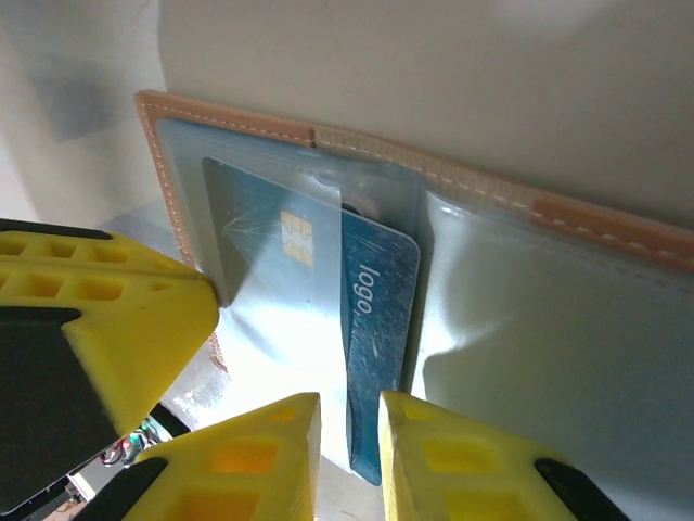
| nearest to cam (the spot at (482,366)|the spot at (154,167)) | The spot at (482,366). |
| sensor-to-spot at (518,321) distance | 3 in. |
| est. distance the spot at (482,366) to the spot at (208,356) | 5 in. |
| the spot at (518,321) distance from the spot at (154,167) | 5 in. |
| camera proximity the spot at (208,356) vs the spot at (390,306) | The spot at (390,306). |
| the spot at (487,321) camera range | 3 in. |
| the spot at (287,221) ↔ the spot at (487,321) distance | 2 in. |
